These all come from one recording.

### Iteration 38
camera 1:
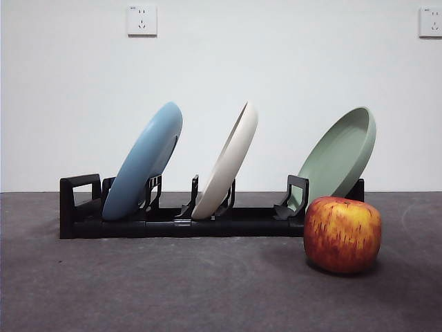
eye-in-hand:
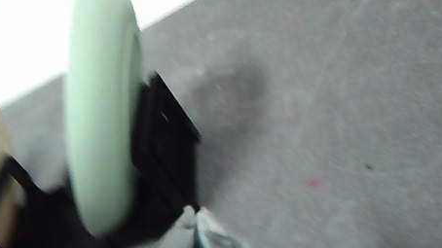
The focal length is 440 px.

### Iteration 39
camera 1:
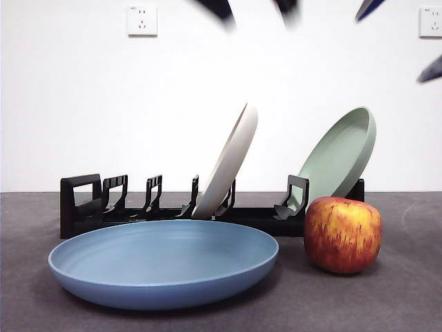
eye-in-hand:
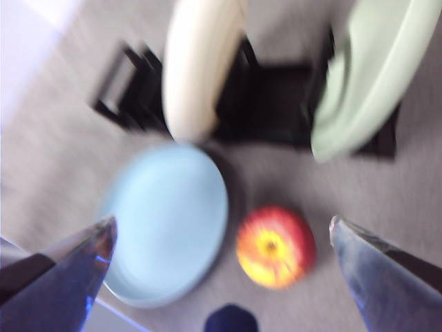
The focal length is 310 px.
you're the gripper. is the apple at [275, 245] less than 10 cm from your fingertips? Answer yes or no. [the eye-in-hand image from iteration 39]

No

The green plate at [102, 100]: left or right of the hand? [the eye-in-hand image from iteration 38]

Left

